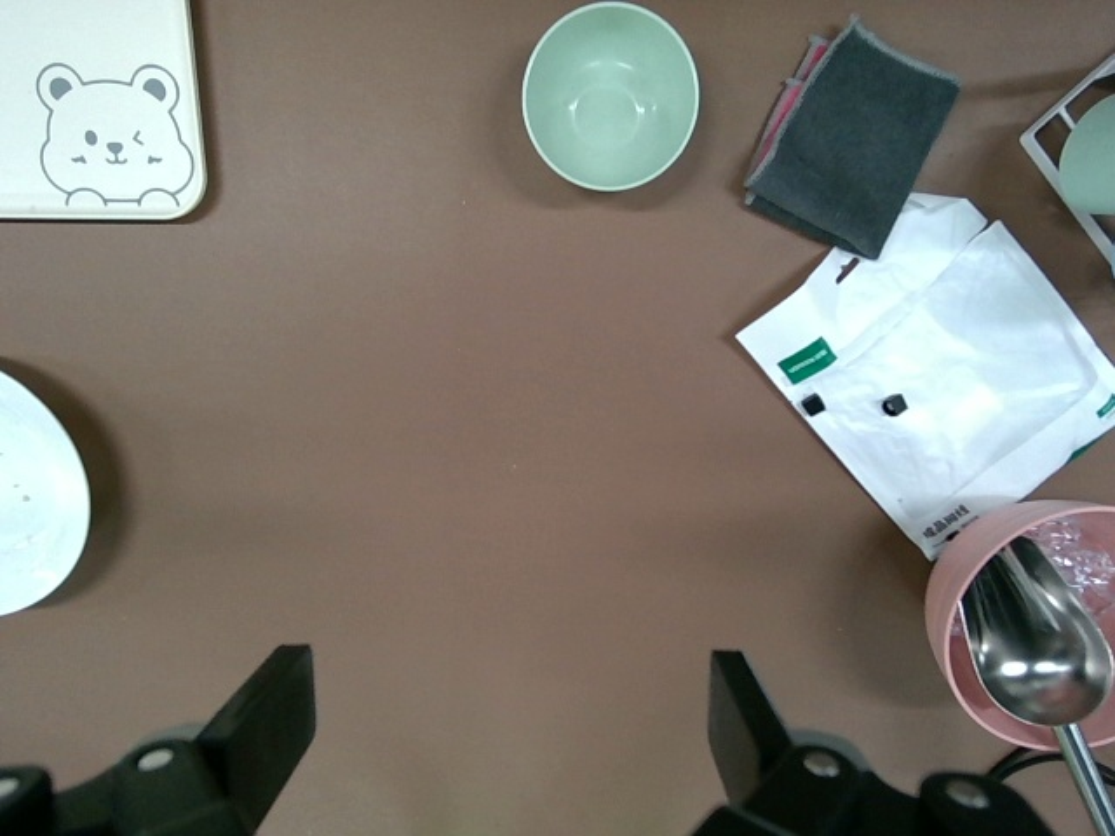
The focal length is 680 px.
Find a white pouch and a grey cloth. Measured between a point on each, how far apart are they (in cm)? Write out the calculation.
White pouch: at (934, 361), depth: about 53.4 cm
Grey cloth: at (861, 129), depth: about 49.1 cm
Offset across the image: about 18.3 cm
Depth offset = 53.4 - 49.1 = 4.3 cm
Straight-line distance = sqrt(offset across the image^2 + depth offset^2) = sqrt(18.3^2 + 4.3^2) = 18.8 cm
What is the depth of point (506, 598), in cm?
58.5
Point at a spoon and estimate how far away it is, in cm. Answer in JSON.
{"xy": [1039, 648], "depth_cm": 51.4}
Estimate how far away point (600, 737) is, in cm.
61.4
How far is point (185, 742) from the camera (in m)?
0.11
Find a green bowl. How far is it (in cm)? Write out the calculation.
Pixel: (610, 82)
Edge pixels: (523, 96), (697, 96)
Size in the image = 697 - 523 = 174 px
True size: about 11.9 cm
Distance from the camera = focal length * true size / size in the image = 680 * 11.9 / 174 = 46.5 cm
